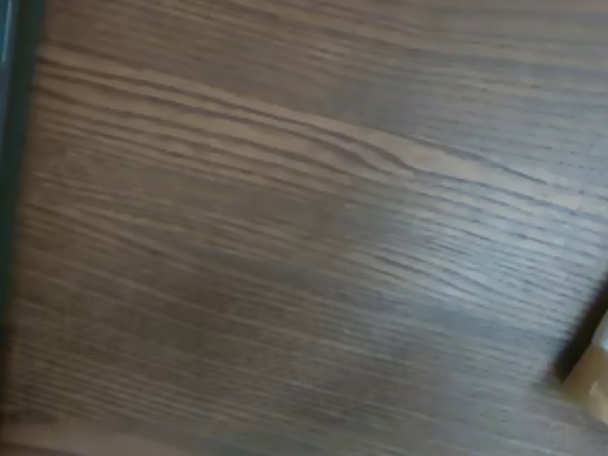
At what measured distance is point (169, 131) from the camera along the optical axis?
32.5cm

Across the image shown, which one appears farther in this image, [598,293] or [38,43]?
[38,43]

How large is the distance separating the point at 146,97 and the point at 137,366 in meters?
0.122

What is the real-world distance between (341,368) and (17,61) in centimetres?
19.1

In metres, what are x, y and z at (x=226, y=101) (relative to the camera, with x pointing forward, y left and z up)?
(0.322, 0.034, 0.057)

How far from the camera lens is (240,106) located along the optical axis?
32.2 cm

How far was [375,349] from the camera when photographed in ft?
1.009

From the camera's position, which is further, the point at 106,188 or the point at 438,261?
the point at 106,188

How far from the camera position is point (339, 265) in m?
0.312

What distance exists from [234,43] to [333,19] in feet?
0.151

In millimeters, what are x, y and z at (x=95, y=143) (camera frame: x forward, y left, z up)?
(328, 92, 37)

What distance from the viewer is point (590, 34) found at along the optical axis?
0.997 ft

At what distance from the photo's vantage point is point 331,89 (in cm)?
31.7

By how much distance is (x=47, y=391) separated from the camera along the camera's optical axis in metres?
0.325

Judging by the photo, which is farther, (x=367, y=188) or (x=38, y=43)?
(x=38, y=43)

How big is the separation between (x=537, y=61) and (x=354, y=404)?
178 mm

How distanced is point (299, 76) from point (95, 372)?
163 millimetres

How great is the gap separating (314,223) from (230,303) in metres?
0.052

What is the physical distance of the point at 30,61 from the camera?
1.083 ft

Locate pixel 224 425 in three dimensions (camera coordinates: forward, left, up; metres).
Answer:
(0.314, 0.035, -0.090)

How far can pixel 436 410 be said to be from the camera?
11.91 inches
